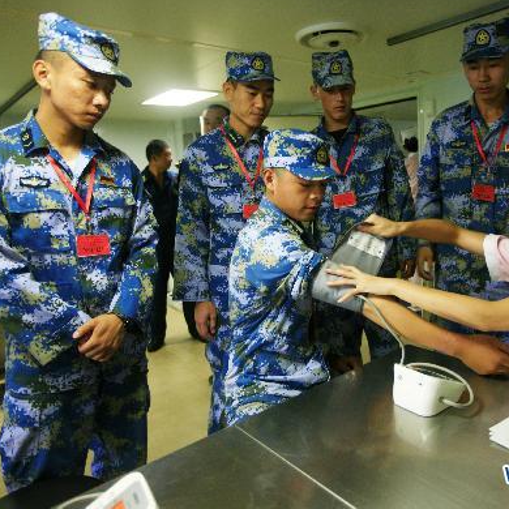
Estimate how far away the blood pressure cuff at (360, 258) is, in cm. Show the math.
Endpoints: (367, 233), (332, 304)
Physical size ≈ 25.1 cm
Size in pixels = √((367 − 332)² + (304 − 233)²) = 79 px
Focal length ≈ 440 px
Distance = focal length × physical size / size in pixels = 440 × 25.1 / 79 = 139.8 cm
